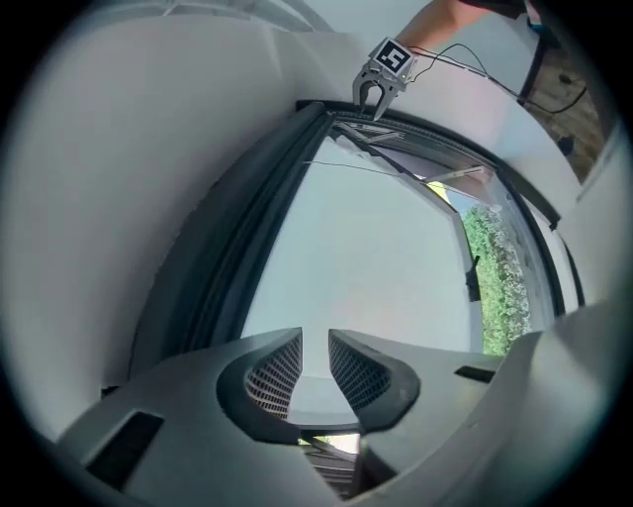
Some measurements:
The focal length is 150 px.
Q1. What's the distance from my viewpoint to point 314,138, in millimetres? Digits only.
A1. 295

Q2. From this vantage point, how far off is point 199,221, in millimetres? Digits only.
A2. 145

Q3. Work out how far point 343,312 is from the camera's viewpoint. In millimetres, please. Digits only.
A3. 269

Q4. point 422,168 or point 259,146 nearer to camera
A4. point 259,146

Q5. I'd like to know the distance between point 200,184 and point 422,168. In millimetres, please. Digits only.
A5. 783

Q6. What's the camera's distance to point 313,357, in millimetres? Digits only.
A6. 221

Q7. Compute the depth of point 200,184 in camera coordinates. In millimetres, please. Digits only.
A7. 211

